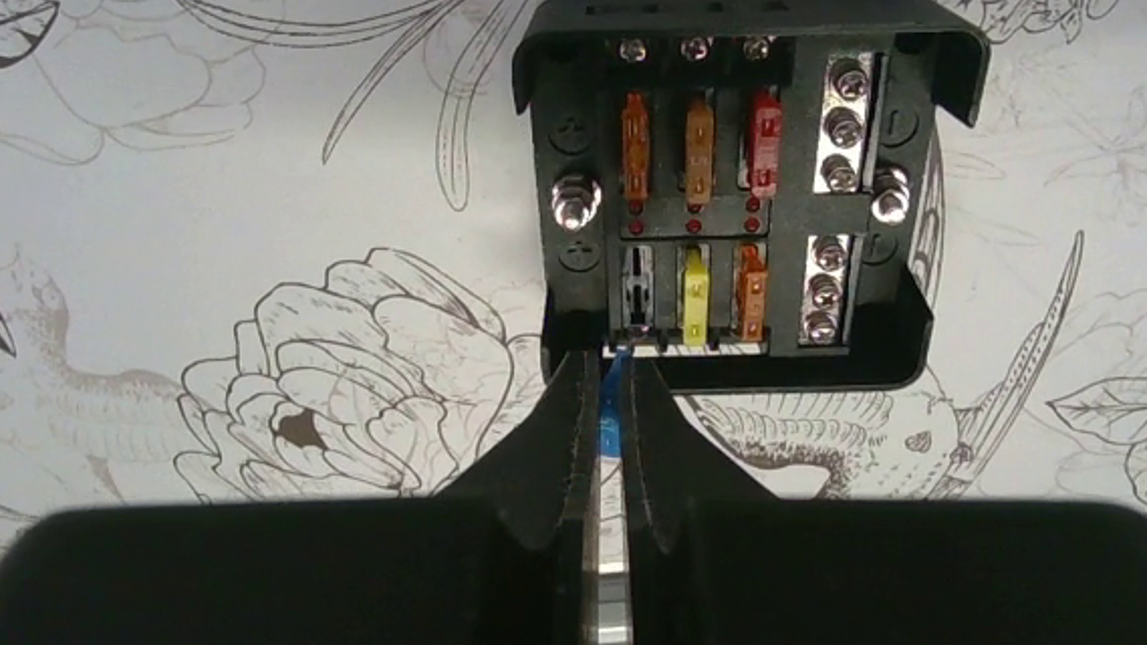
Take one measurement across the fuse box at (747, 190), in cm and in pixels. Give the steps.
Real size ≈ 8.4 cm
Endpoints: (538, 193), (921, 188)
Size in pixels = √((921 - 538)² + (193 - 188)²) = 383 px
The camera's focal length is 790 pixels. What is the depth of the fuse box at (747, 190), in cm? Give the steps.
Depth = focal length · real size / size in pixels = 790 · 8.4 / 383 = 17.3 cm
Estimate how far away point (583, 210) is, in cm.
16.6
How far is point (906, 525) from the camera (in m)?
0.034
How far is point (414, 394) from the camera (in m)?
0.229
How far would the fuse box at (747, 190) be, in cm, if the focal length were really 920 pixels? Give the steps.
Depth = focal length · real size / size in pixels = 920 · 8.4 / 383 = 20.2 cm
